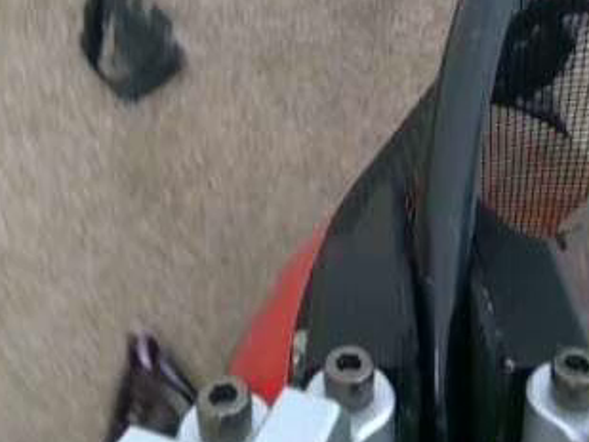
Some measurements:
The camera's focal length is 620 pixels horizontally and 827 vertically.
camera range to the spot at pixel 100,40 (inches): 15.8
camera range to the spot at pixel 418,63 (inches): 18.4
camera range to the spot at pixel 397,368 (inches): 3.6
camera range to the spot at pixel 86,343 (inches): 15.0
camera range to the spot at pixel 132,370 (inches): 15.1
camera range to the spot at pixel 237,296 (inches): 16.0
